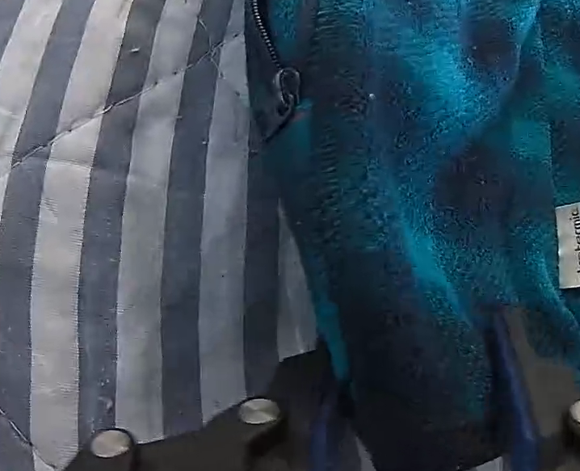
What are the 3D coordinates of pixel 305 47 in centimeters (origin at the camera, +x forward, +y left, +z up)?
(11.9, -0.3, 4.7)

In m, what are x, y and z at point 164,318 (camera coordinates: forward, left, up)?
(0.117, 0.031, -0.020)

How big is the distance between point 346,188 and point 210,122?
0.047 m

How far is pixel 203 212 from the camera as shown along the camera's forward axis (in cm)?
12.7

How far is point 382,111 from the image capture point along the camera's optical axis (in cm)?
11.9

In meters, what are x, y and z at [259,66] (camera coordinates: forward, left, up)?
(0.130, 0.010, 0.045)

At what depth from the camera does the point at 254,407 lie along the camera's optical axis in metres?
0.087

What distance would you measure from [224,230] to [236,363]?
3.4 centimetres

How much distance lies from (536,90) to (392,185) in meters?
0.088

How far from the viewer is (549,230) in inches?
5.58

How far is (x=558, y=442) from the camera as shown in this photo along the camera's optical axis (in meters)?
0.068

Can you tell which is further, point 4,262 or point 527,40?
point 527,40

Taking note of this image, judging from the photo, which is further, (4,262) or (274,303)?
(274,303)

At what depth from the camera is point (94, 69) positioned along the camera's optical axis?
0.396 feet

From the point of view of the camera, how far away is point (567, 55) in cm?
16.8

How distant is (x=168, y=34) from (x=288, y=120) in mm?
49

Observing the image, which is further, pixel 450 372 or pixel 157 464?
pixel 450 372

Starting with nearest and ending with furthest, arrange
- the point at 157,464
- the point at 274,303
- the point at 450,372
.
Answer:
the point at 157,464 < the point at 450,372 < the point at 274,303

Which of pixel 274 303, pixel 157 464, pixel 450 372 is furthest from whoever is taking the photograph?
pixel 274 303

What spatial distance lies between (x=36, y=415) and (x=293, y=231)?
2.99 inches

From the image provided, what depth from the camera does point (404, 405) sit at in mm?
101

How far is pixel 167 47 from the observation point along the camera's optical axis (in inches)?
5.18
